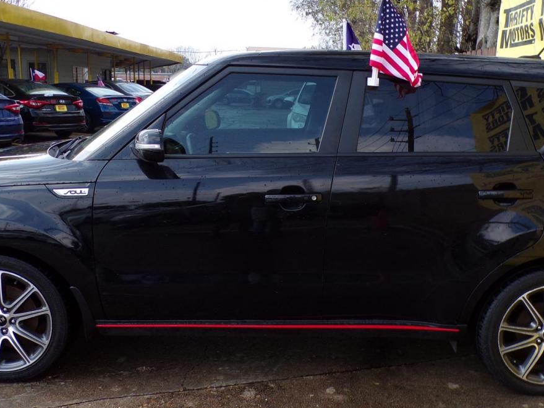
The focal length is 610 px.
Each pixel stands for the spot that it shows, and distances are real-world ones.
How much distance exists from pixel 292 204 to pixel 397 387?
49.7 inches

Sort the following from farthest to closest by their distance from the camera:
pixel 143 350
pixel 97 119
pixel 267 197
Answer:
pixel 97 119, pixel 143 350, pixel 267 197

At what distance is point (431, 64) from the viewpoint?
11.1ft

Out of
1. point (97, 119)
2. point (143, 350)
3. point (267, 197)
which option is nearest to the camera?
point (267, 197)

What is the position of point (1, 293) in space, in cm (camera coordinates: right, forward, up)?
(-150, 337, -50)

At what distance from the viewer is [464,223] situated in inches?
127

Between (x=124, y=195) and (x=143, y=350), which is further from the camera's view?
(x=143, y=350)

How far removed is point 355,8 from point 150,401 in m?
16.0

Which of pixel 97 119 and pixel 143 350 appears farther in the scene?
pixel 97 119

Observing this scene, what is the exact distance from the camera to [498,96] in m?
3.34

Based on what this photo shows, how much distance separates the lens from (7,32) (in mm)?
20514

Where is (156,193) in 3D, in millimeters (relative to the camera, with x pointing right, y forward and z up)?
(-618, 3245, 53)

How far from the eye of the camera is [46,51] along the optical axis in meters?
32.0

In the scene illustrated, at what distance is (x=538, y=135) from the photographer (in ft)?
10.8

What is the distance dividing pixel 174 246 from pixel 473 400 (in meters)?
1.88

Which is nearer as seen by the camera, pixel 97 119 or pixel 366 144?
pixel 366 144

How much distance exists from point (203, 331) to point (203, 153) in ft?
3.29

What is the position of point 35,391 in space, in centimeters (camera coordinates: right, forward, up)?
(-133, 340, -106)

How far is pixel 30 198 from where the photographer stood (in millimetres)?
3267

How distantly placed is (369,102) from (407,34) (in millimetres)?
497

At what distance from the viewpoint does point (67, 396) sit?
11.0 feet

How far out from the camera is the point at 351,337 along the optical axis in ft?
13.7

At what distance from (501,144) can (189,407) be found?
2211mm
